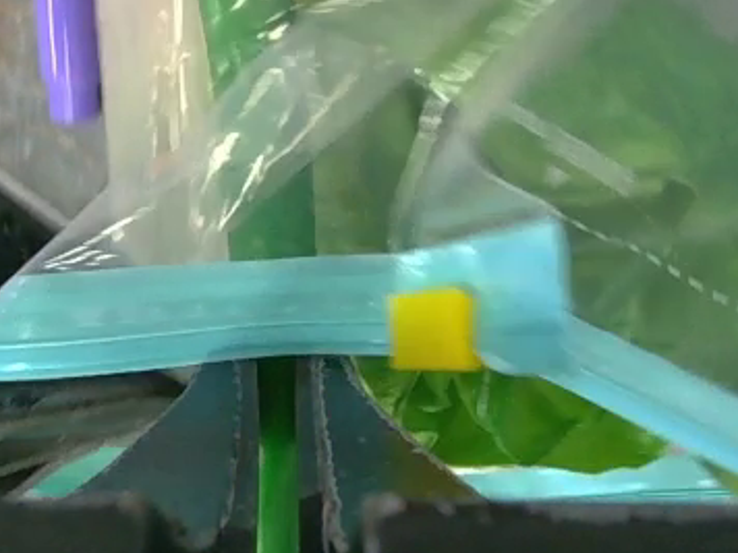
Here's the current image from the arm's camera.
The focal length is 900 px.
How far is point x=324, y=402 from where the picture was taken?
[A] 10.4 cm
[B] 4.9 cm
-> [A]
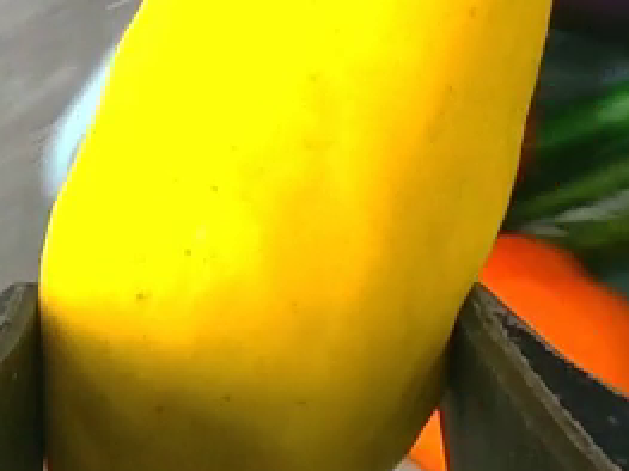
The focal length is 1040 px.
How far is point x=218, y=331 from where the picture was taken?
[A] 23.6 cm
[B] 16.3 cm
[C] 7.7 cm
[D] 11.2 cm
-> [D]
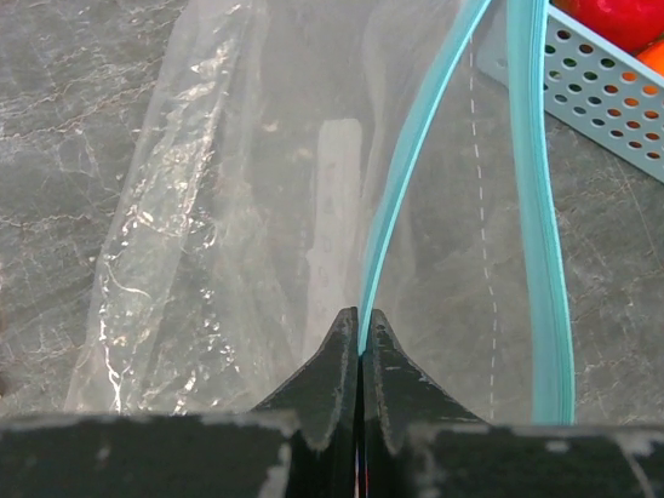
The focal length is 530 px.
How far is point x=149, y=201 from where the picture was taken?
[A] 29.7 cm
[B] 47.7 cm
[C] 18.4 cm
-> [A]
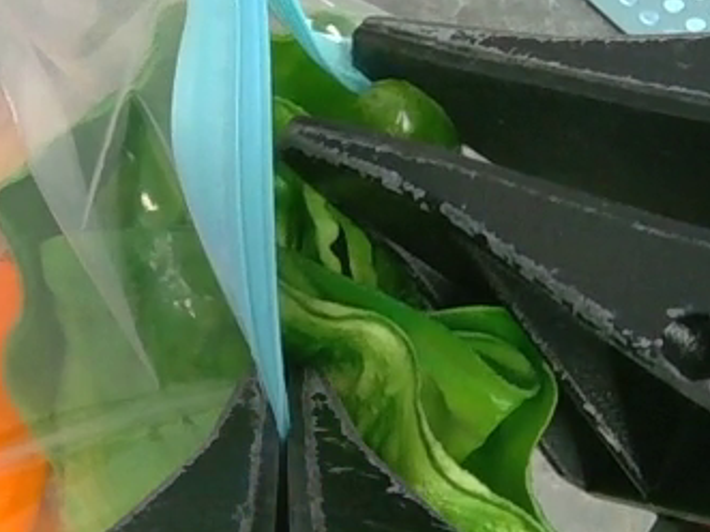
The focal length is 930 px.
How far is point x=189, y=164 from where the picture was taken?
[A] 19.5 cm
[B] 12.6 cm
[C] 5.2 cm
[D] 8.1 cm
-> [B]
